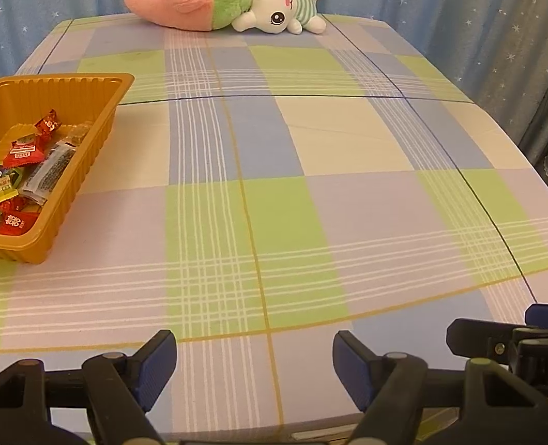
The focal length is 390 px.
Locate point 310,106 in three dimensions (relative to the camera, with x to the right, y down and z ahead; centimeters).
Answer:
(5.2, -16.3, 52.3)

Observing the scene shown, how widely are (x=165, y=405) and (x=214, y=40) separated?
61.6 centimetres

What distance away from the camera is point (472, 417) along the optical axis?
0.06m

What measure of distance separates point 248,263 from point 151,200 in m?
0.12

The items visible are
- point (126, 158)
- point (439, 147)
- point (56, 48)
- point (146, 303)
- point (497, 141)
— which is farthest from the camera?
point (56, 48)

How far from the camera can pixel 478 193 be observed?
445 mm

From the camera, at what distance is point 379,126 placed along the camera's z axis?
51.4 centimetres

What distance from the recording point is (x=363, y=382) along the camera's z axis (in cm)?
10.4

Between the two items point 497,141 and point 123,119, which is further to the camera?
point 497,141

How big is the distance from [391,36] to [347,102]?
382 mm

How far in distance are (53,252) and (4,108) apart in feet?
0.85

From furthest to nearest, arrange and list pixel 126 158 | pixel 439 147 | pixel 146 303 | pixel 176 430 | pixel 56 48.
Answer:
pixel 56 48, pixel 439 147, pixel 126 158, pixel 146 303, pixel 176 430

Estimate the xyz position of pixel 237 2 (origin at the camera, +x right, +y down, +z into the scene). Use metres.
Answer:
(-0.063, -0.405, 0.623)

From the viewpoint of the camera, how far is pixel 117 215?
35.4cm

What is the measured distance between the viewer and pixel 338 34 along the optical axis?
73.6 centimetres

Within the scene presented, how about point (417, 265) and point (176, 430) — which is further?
point (417, 265)

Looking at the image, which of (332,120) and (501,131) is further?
(501,131)

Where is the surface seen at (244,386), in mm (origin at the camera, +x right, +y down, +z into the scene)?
(-21, 119, 262)

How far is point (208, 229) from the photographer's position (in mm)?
356

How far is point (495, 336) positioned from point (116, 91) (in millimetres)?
420

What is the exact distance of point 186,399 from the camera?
24.9cm

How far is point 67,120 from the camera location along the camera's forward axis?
0.44m

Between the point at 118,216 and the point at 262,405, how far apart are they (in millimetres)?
223
